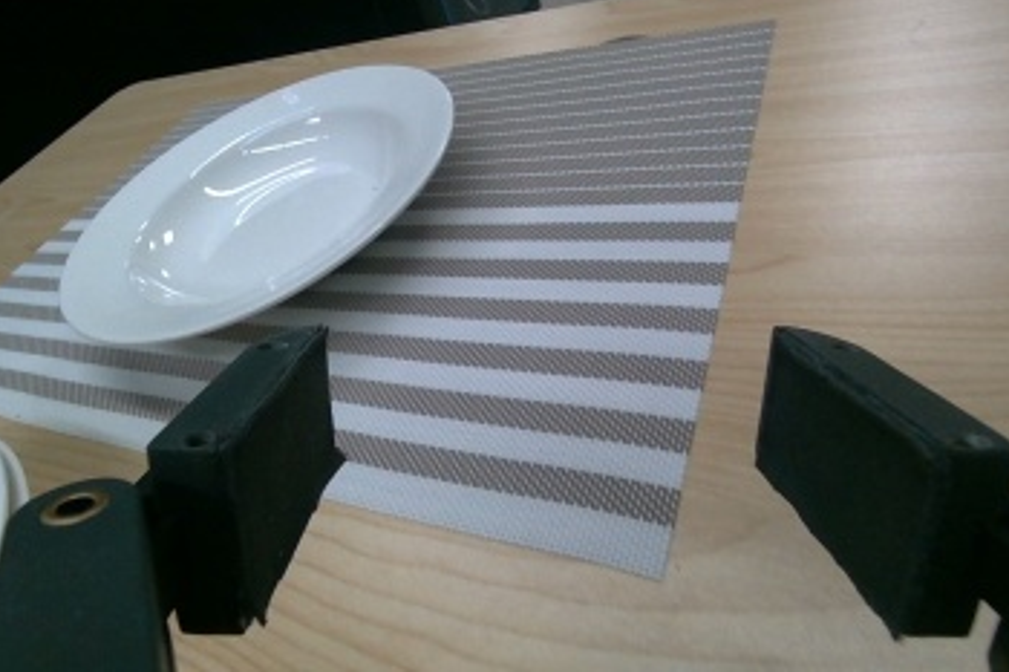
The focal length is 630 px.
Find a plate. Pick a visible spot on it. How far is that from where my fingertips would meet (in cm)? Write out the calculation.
Where the fingertips would meet: pixel (544, 362), depth: about 11.2 cm
Plate: pixel (281, 188), depth: about 36.6 cm
Ahead = object depth - fingertip depth = 36.6 - 11.2 = 25.4 cm
Right of the fingertips: about -13.4 cm
Down from the fingertips: about -8.6 cm
Straight-line distance = sqrt(ahead^2 + right^2 + down^2) = sqrt(25.4^2 + (-13.4)^2 + (-8.6)^2) = 30.0 cm
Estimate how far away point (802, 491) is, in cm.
8.5
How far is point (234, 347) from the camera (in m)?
0.28
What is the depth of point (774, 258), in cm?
22.1
